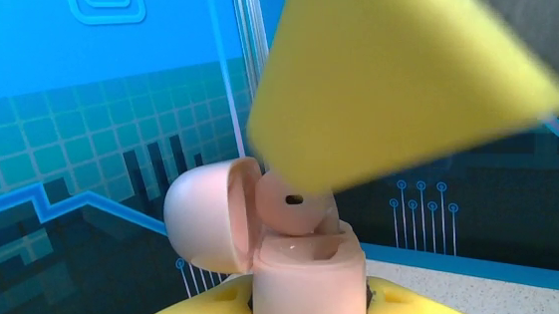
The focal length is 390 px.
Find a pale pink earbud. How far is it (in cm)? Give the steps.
Pixel: (296, 214)
Endpoints: (256, 194), (339, 227)
Span in the image = sqrt((339 - 256)**2 + (227 - 194)**2) = 89 px
True span ~ 1.8 cm
Depth = focal length * true span / span in the image = 390 * 1.8 / 89 = 7.9 cm
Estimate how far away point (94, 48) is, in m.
0.53
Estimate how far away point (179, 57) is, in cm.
65.2
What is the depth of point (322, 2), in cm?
4.3
